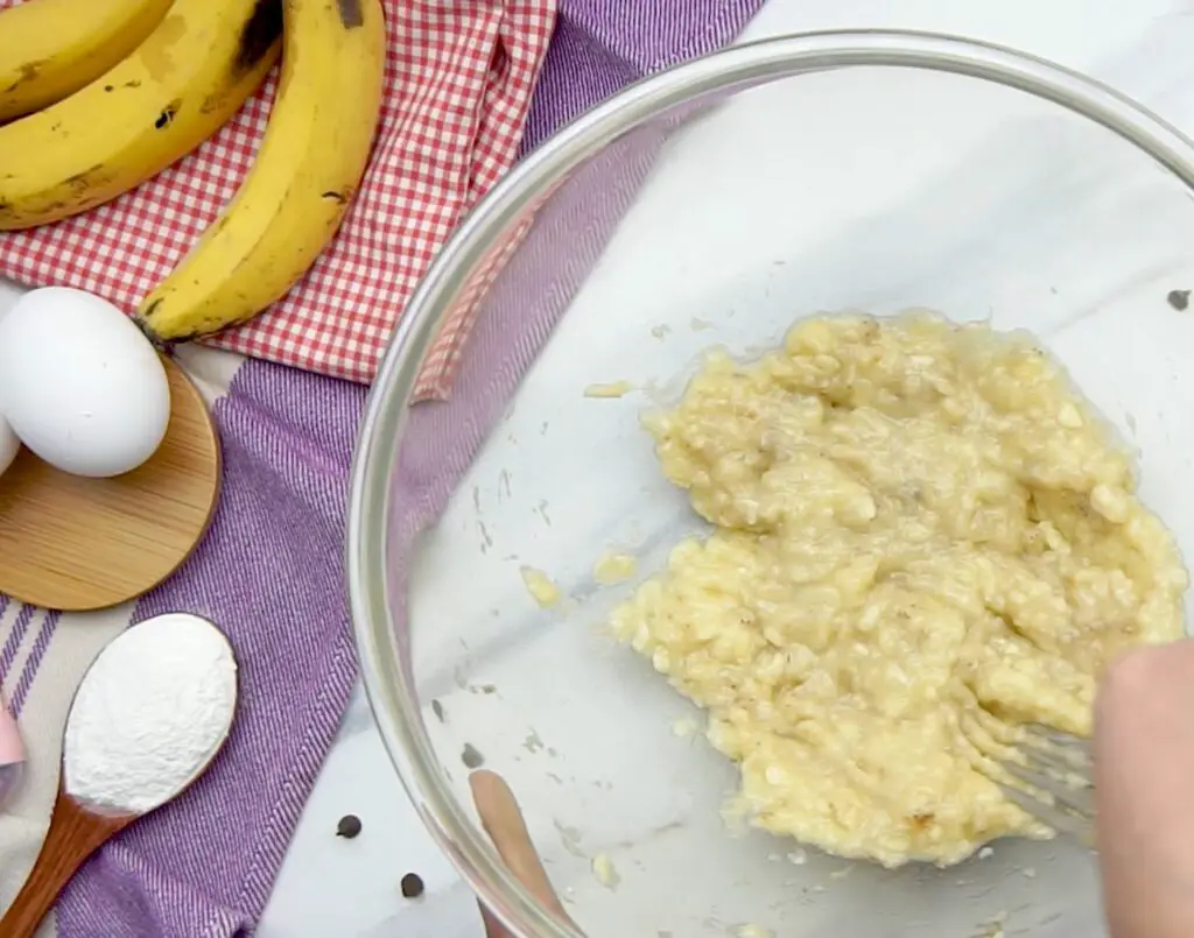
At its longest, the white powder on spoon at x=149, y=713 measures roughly 64 mm.
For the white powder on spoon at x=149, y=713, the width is 45 mm.
